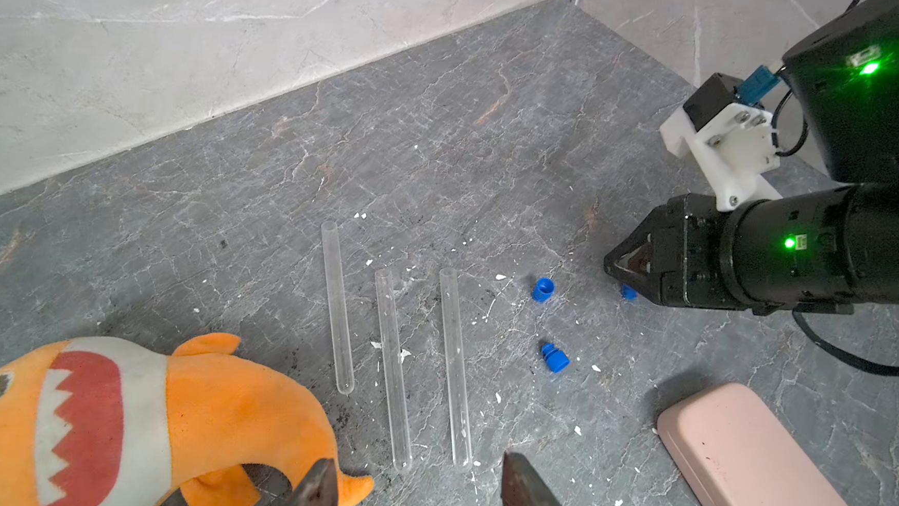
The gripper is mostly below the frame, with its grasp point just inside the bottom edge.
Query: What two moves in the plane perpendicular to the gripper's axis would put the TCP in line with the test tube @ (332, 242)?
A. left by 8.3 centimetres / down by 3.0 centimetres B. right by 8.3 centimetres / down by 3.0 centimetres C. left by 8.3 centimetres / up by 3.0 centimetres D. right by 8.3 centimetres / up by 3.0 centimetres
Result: A. left by 8.3 centimetres / down by 3.0 centimetres
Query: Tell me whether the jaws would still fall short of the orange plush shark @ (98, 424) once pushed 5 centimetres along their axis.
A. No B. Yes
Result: B. Yes
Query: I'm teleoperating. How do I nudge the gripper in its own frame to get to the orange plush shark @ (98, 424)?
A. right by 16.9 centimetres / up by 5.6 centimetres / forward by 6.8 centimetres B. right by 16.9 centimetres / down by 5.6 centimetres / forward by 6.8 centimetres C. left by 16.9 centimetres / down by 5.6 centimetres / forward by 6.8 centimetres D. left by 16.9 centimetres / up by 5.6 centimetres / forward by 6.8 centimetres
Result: C. left by 16.9 centimetres / down by 5.6 centimetres / forward by 6.8 centimetres
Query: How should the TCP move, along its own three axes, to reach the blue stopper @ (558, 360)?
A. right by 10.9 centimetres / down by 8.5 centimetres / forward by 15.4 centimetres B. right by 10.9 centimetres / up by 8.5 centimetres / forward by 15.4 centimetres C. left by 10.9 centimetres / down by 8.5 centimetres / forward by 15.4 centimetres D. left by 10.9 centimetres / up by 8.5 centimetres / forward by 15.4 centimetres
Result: A. right by 10.9 centimetres / down by 8.5 centimetres / forward by 15.4 centimetres
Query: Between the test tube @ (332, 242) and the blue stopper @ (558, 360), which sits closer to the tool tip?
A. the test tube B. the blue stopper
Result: B. the blue stopper
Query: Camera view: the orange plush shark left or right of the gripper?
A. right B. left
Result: B. left
